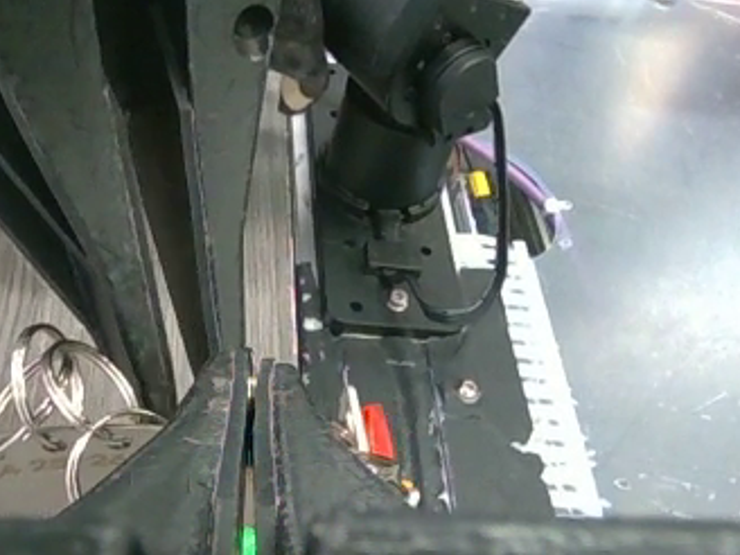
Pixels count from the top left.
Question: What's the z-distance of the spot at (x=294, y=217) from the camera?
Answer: Maybe 466 millimeters.

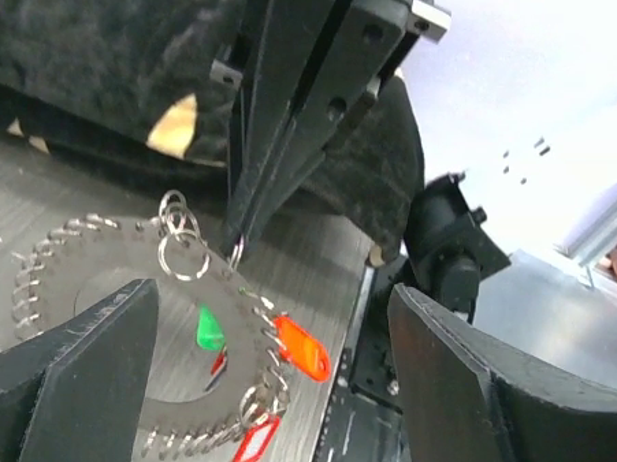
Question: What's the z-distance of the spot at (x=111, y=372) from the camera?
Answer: Maybe 105 millimeters.

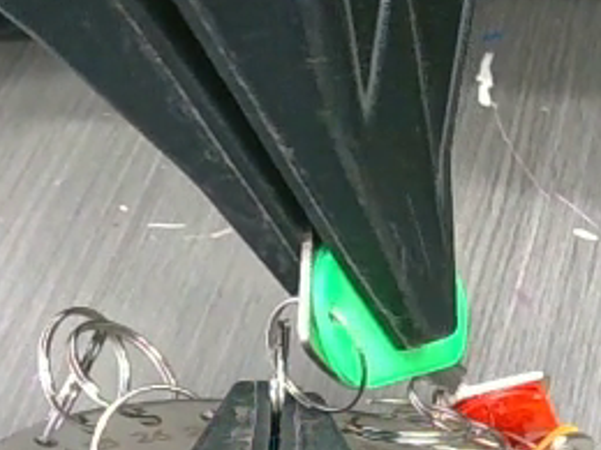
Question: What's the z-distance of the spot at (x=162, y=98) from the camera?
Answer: Maybe 114 millimeters.

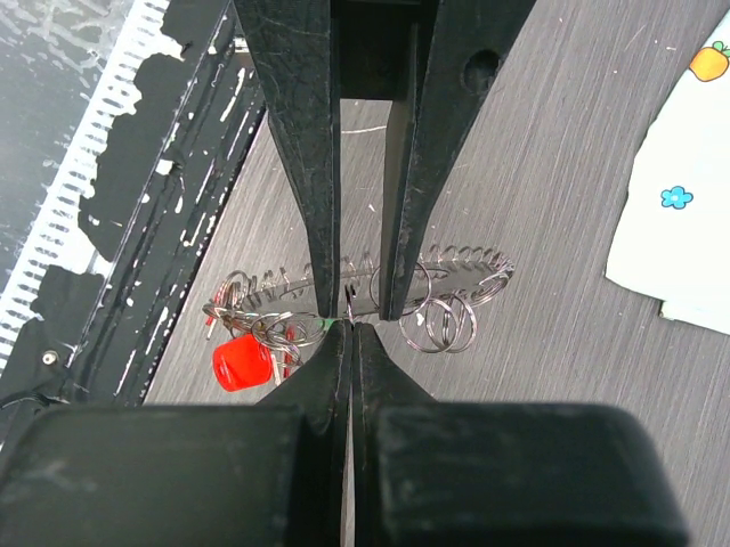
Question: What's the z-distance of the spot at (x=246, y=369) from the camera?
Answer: Maybe 196 millimeters.

